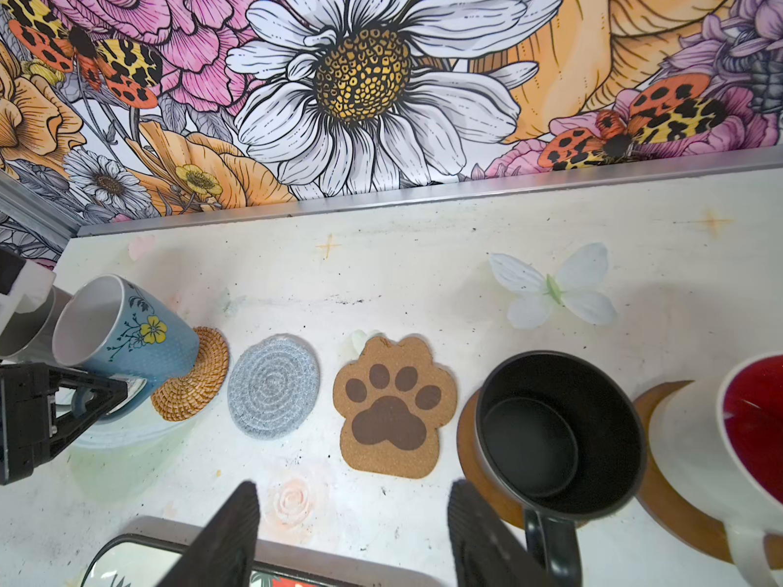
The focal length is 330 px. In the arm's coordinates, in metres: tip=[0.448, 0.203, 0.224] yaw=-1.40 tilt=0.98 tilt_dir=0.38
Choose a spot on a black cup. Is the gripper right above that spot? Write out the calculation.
Black cup: pixel (559, 429)
Going straight down, the gripper lands at: (425, 494)
Error right in the image ~ 0.109 m
Error up in the image ~ 0.041 m
Image right, in the arm's axes = (cos(yaw), sin(yaw)) = (cos(-1.40), sin(-1.40)) = (0.170, -0.985)
Image up, in the arm's axes = (-sin(yaw), cos(yaw)) = (0.985, 0.170)
Move = error right * image right + error up * image up = 0.109 * (0.170, -0.985) + 0.041 * (0.985, 0.170) = (0.059, -0.100) m
Target = tip + move = (0.448, 0.203) + (0.059, -0.100) = (0.507, 0.103) m
Distance to move = sqrt(0.059**2 + (-0.100)**2) = 0.116 m
Lined up (within 0.02 m)? 0.116 >= 0.02, so no
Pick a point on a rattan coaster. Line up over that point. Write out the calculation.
Rattan coaster: pixel (187, 392)
Going straight down, the gripper lands at: (425, 494)
Error right in the image ~ -0.262 m
Error up in the image ~ 0.100 m
Image right, in the arm's axes = (cos(yaw), sin(yaw)) = (cos(-1.40), sin(-1.40)) = (0.170, -0.985)
Image up, in the arm's axes = (-sin(yaw), cos(yaw)) = (0.985, 0.170)
Move = error right * image right + error up * image up = -0.262 * (0.170, -0.985) + 0.100 * (0.985, 0.170) = (0.054, 0.275) m
Target = tip + move = (0.448, 0.203) + (0.054, 0.275) = (0.502, 0.478) m
Distance to move = sqrt(0.054**2 + 0.275**2) = 0.280 m
Lined up to begin with (within 0.02 m)? 0.280 >= 0.02, so no
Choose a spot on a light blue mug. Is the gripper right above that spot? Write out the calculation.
Light blue mug: pixel (119, 333)
Going straight down, the gripper lands at: (425, 494)
Error right in the image ~ -0.224 m
Error up in the image ~ 0.113 m
Image right, in the arm's axes = (cos(yaw), sin(yaw)) = (cos(-1.40), sin(-1.40)) = (0.170, -0.985)
Image up, in the arm's axes = (-sin(yaw), cos(yaw)) = (0.985, 0.170)
Move = error right * image right + error up * image up = -0.224 * (0.170, -0.985) + 0.113 * (0.985, 0.170) = (0.073, 0.240) m
Target = tip + move = (0.448, 0.203) + (0.073, 0.240) = (0.521, 0.443) m
Distance to move = sqrt(0.073**2 + 0.240**2) = 0.251 m
Lined up (within 0.02 m)? 0.251 >= 0.02, so no
